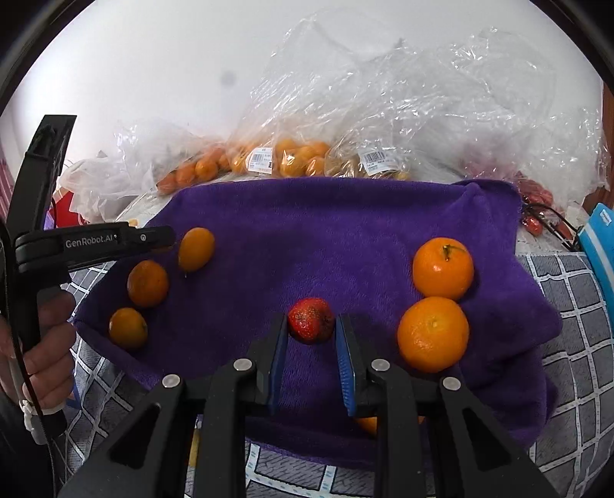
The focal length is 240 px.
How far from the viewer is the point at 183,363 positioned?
0.439ft

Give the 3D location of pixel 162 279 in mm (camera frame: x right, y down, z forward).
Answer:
(-126, 15, 170)

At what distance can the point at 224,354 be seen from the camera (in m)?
0.14

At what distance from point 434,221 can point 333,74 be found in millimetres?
233

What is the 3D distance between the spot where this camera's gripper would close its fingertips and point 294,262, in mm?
70

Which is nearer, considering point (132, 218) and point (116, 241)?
point (116, 241)

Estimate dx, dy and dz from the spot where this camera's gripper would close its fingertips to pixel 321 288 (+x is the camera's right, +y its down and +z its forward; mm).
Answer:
(6, -17, 36)

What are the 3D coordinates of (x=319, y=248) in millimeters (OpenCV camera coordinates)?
(6, -10, 195)

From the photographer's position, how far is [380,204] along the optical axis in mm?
208

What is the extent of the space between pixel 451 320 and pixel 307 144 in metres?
0.28

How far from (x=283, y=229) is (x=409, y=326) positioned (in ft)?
0.48

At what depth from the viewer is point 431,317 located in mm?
104

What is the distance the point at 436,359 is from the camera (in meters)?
0.10

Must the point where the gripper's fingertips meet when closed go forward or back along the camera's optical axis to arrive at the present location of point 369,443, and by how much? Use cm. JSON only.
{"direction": "back", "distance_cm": 5.9}

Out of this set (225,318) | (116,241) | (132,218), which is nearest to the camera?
(116,241)

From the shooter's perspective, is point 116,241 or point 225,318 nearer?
point 116,241

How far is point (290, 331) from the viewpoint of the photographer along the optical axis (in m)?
0.11

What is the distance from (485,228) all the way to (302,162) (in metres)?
0.22

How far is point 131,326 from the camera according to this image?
131 mm

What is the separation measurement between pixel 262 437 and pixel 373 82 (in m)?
0.34

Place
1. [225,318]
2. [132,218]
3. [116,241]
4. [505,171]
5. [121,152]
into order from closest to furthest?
[116,241] → [225,318] → [505,171] → [121,152] → [132,218]

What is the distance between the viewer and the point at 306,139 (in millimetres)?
291

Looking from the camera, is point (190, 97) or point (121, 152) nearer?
point (121, 152)

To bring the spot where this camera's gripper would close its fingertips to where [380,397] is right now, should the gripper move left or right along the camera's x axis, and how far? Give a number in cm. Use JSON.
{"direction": "right", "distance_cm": 2.2}

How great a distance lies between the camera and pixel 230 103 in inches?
13.42

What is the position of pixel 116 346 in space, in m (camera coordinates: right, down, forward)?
(-0.132, 0.058, 0.111)

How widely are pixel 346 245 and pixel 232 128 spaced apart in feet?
1.13
